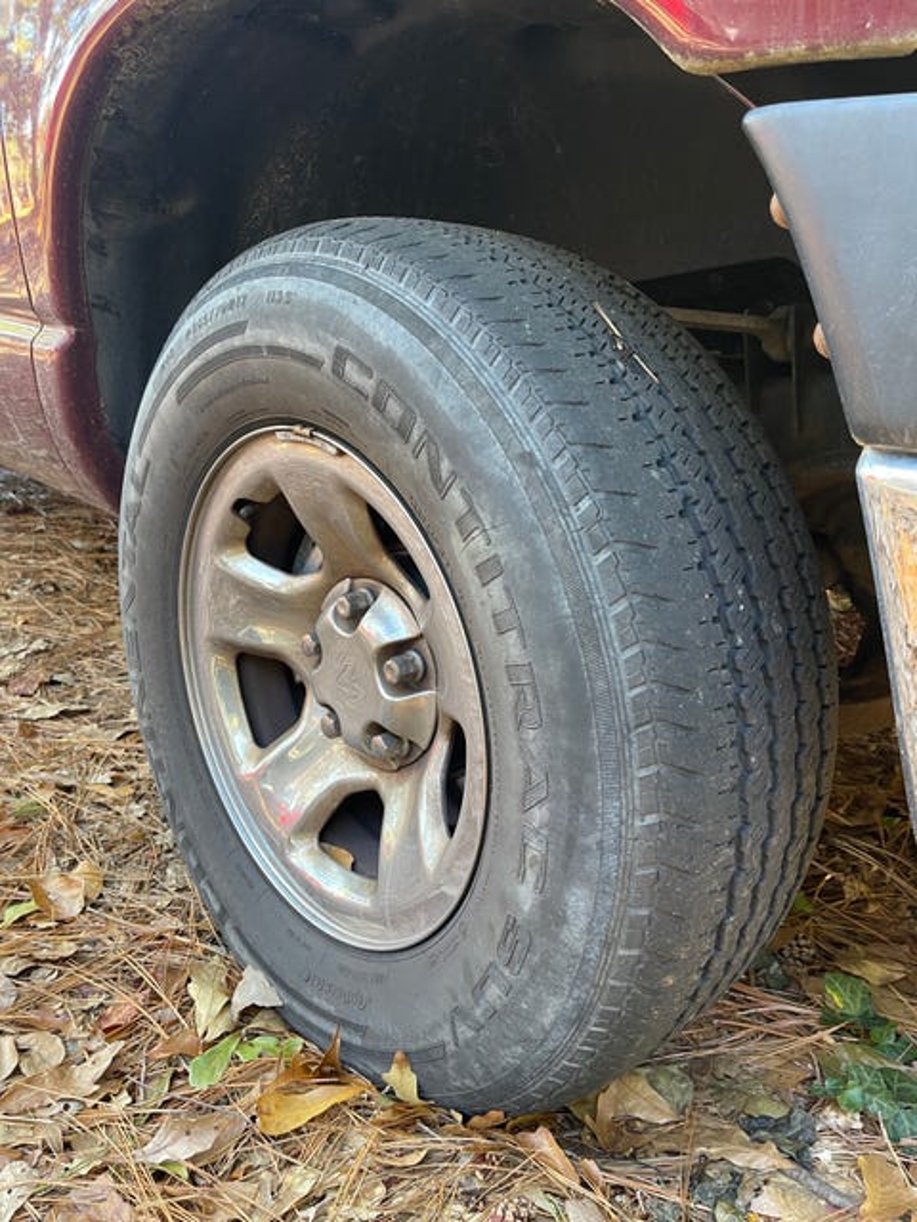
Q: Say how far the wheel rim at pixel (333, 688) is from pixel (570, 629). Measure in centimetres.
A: 37.4
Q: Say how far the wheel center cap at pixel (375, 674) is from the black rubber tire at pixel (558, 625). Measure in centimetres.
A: 28.5
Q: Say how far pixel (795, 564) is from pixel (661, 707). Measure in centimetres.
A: 19.2
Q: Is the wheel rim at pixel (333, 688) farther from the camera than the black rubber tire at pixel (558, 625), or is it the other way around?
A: wheel rim
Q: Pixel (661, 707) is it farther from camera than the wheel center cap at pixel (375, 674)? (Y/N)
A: N
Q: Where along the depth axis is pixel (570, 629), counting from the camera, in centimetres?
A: 147.0
